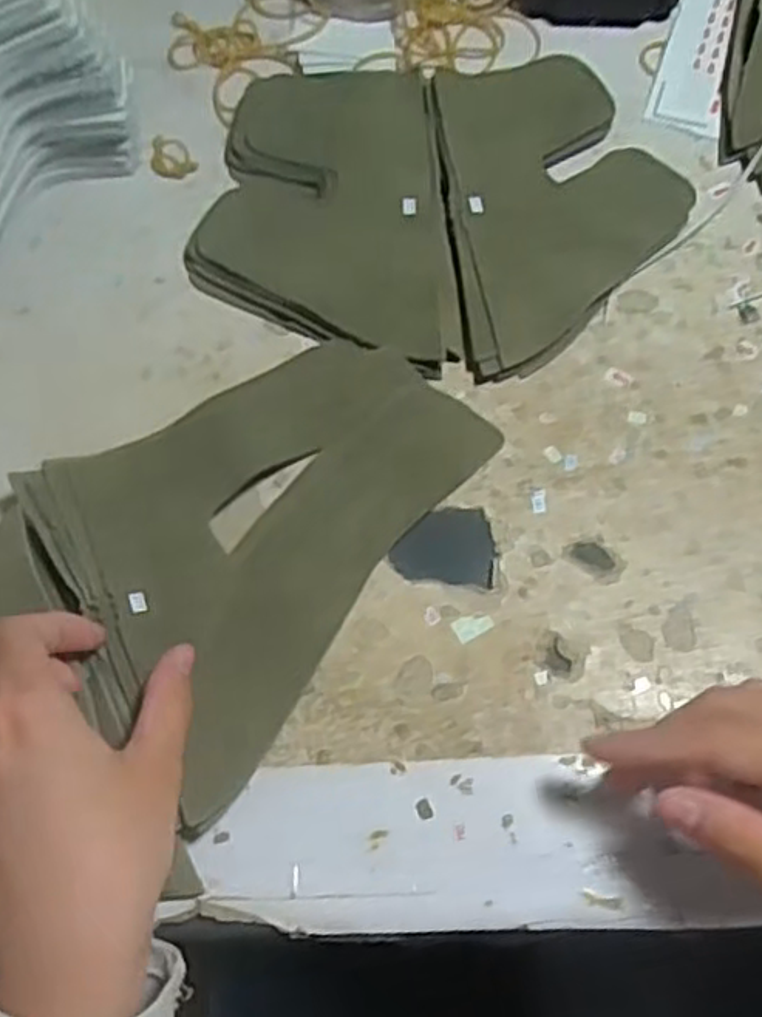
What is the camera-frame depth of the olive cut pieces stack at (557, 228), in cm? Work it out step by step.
Edges: (497, 69), (538, 365)
Physical size across the view ≈ 13.2 cm
Size in pixels = √((538 − 497)² + (365 − 69)²) = 299 px
Focal length ≈ 950 px
Distance = focal length × physical size / size in pixels = 950 × 13.2 / 299 = 41.9 cm
